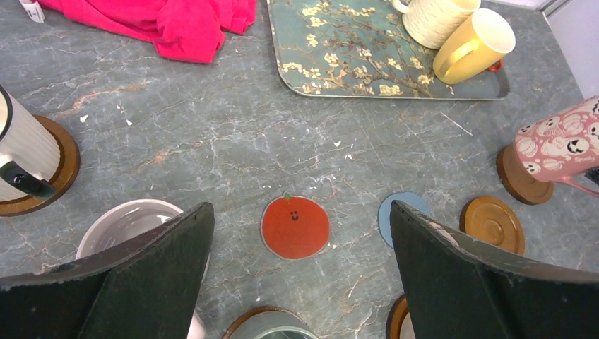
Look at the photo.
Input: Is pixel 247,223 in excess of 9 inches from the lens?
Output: Yes
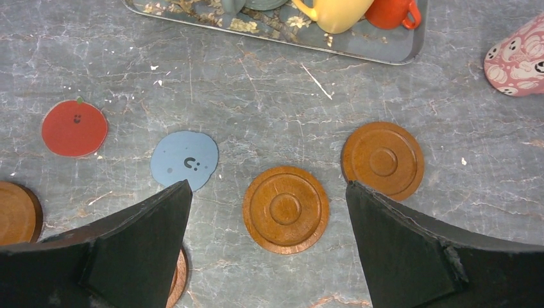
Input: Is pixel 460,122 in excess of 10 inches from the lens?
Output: Yes
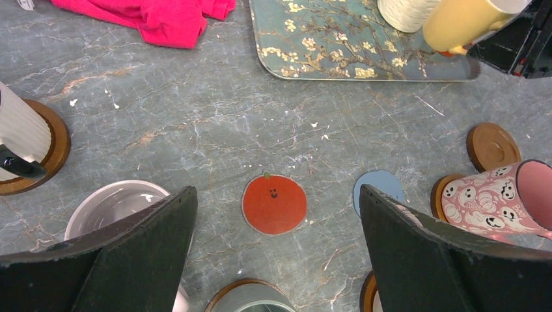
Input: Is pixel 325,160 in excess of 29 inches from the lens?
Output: No
